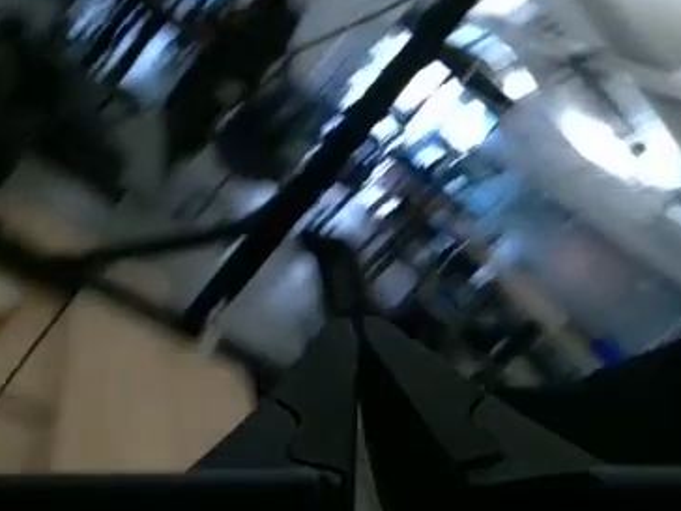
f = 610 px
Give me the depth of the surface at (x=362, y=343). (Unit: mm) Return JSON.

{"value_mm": 95}

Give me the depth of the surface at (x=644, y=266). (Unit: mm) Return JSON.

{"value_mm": 4591}

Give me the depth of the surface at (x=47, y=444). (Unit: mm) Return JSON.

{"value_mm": 577}

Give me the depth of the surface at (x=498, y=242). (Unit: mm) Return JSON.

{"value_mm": 4726}

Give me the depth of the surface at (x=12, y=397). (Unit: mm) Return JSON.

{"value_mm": 588}

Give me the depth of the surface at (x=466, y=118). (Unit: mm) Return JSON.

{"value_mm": 4575}

